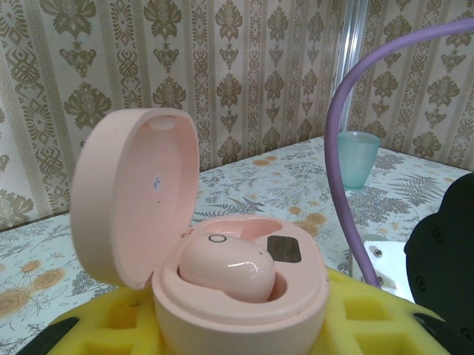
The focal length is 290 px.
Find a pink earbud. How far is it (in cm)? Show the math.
Position in the image: (229, 270)
Edge pixels: (184, 249), (274, 282)
Apparent size = √((274 − 184)² + (282 − 249)²) = 96 px
Physical size ≈ 2.0 cm
Distance from the camera = focal length × physical size ÷ apparent size = 290 × 2.0 ÷ 96 = 6.0 cm
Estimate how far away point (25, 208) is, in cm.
43.6
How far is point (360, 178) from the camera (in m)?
0.543
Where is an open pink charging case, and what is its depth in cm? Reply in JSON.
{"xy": [237, 303], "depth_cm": 5.1}
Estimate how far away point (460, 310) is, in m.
0.110
